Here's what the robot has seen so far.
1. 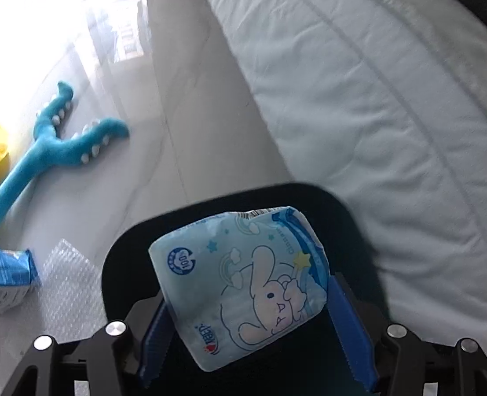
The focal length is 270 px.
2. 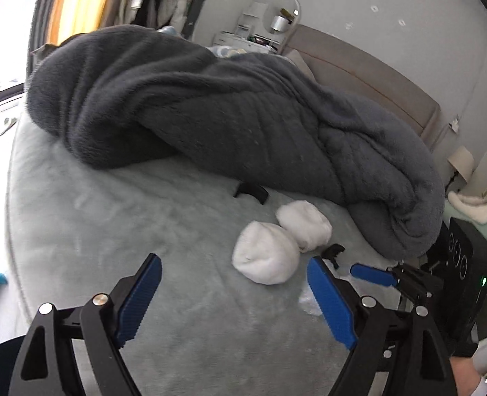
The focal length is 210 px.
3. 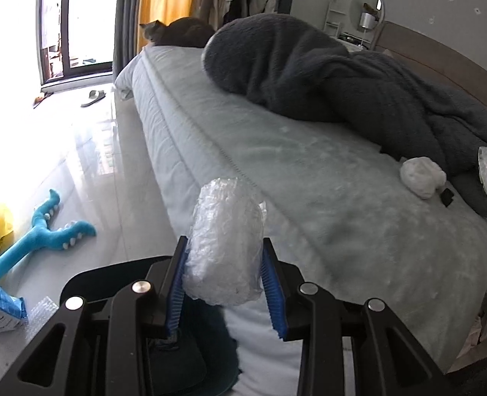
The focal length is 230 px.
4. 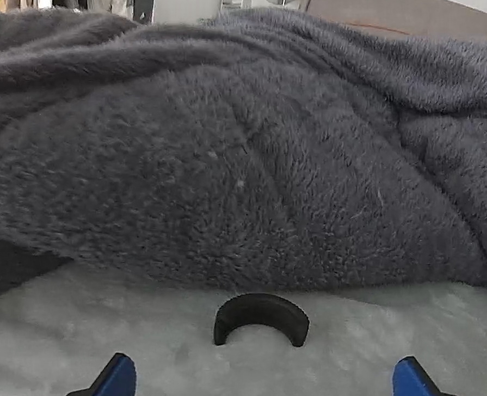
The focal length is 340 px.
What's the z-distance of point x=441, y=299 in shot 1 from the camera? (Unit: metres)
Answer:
0.149
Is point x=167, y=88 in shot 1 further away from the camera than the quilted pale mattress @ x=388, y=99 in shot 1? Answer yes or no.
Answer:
yes
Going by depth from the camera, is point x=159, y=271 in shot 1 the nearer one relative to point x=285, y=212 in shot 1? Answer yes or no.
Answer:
yes
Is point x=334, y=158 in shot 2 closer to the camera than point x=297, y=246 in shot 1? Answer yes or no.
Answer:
no
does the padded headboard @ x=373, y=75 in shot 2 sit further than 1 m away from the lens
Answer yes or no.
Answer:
yes
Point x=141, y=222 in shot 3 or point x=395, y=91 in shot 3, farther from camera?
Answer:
point x=141, y=222 in shot 3
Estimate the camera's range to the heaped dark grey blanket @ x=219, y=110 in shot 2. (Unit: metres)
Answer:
0.261
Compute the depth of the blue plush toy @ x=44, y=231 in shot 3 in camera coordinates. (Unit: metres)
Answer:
0.521
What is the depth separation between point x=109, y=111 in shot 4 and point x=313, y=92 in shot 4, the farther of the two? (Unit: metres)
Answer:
0.080
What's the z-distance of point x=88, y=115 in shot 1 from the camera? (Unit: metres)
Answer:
0.558
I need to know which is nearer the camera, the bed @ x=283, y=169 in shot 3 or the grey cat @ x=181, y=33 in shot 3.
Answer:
bed
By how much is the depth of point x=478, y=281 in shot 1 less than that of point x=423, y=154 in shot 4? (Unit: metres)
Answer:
0.154
